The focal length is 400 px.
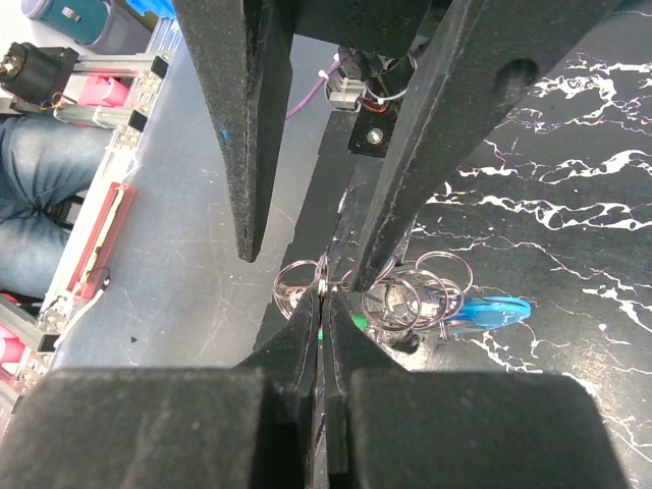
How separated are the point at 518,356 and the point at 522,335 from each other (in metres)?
0.02

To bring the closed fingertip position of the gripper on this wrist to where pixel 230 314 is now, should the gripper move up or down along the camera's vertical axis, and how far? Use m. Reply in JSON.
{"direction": "down", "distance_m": 0.068}

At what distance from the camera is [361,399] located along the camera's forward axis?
0.03 meters

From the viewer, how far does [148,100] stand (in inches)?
28.85

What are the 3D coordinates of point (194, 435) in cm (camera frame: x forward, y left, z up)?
(3.0, 1.0, -1.4)

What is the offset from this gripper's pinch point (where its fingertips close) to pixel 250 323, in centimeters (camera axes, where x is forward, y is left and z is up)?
(36.9, 9.8, -7.7)

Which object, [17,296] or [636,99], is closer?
[636,99]

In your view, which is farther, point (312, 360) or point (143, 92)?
point (143, 92)

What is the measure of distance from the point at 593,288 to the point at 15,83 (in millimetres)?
1048

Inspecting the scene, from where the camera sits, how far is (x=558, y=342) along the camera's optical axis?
1.200 ft

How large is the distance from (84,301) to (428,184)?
2.410 ft

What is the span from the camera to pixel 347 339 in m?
0.10

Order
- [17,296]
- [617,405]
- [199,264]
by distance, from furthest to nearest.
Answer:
[17,296] → [199,264] → [617,405]

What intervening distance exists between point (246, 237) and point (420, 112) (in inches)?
2.49

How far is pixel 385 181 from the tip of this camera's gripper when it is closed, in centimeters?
5.8

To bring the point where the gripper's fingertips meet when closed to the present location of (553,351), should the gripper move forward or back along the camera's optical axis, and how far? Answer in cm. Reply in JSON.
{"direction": "forward", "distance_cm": 21.7}

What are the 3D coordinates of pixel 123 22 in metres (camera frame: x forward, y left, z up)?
(1.892, 0.971, 1.081)

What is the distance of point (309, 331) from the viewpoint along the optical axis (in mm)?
102

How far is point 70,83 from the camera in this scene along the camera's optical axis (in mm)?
845

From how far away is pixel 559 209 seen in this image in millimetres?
392

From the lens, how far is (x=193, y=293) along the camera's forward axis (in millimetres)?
574

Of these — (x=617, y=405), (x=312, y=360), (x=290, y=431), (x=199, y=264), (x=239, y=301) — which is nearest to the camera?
(x=290, y=431)

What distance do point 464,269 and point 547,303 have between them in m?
0.08

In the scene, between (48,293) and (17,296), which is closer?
(48,293)

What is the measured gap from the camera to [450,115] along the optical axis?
8.4 centimetres

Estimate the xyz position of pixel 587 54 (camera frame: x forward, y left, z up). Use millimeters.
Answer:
(415, -274, 204)

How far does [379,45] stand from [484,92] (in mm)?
59
